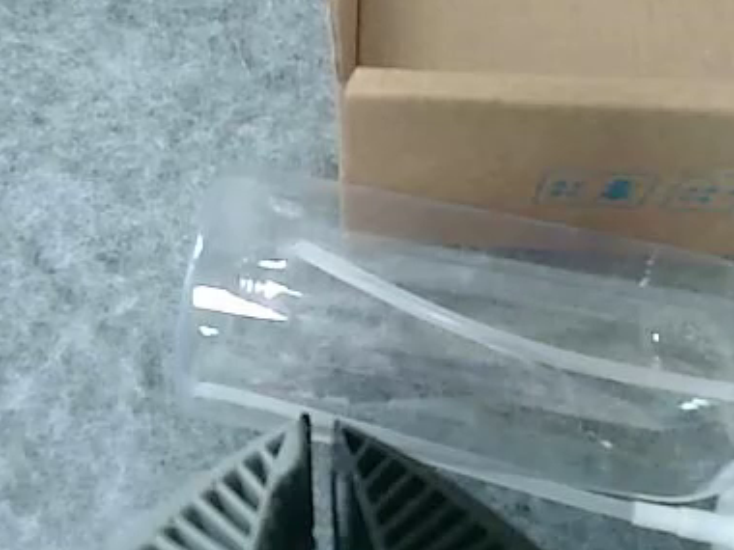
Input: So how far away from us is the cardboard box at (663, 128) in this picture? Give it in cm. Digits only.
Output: 12.7
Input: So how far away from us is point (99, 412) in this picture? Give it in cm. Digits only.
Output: 15.9
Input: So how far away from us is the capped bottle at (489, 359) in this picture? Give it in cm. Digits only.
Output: 15.0
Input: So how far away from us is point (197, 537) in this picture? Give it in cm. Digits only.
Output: 10.4
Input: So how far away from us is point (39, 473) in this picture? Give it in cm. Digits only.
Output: 15.5
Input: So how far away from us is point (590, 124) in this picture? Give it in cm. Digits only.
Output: 12.8
